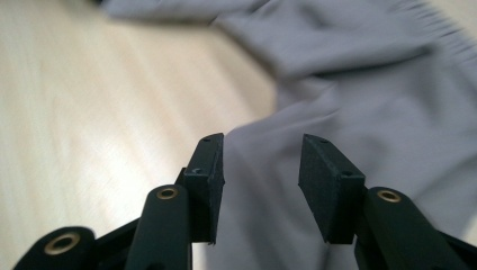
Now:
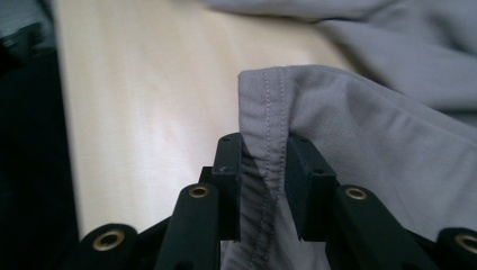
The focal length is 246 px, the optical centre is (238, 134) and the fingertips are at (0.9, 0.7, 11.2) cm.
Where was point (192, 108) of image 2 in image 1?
[99, 117]
